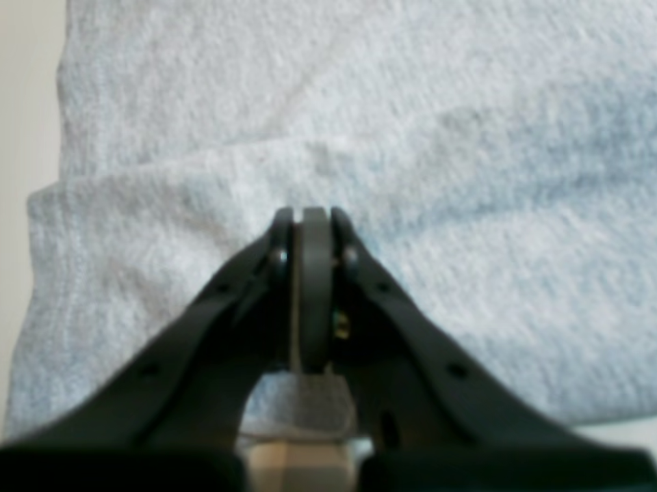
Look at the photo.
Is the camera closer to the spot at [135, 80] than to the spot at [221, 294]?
no
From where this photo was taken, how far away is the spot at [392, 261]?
In camera coordinates, the spot at [392, 261] has a depth of 10.8 cm.
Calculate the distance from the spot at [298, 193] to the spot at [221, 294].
The estimated distance from the spot at [221, 294] to the spot at [298, 193] is 5.0 cm.
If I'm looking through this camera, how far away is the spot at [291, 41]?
The range from the camera to the spot at [291, 41] is 13.2 cm.
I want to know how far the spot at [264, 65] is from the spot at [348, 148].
distance from the spot at [264, 65] to the spot at [348, 148] is roughly 4.8 cm
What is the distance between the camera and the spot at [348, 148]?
Measured from the camera, the spot at [348, 148] is 11.5 cm away.
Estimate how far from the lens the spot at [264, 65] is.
The spot at [264, 65] appears at a camera distance of 13.2 cm.
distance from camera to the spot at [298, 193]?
The camera sees the spot at [298, 193] at a depth of 11.8 cm.
